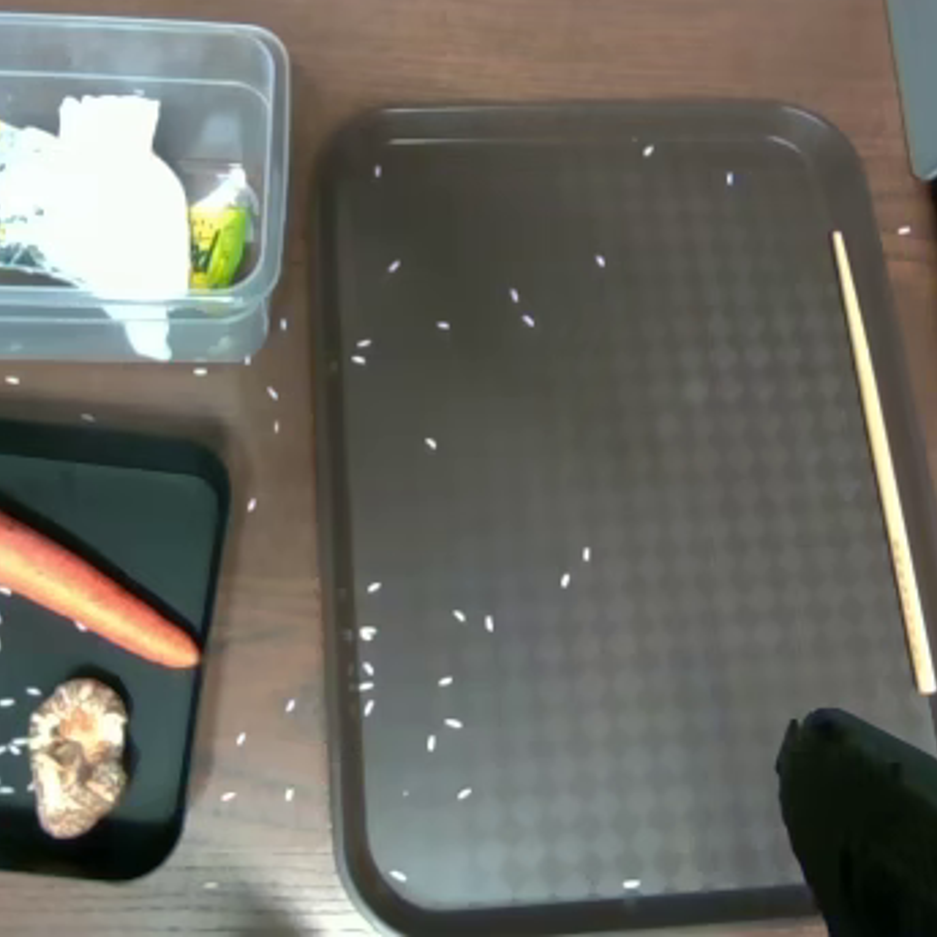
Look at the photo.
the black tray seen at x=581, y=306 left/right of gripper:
right
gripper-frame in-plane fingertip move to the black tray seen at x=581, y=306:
right: 111 mm, down: 65 mm
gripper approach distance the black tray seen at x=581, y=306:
376 mm
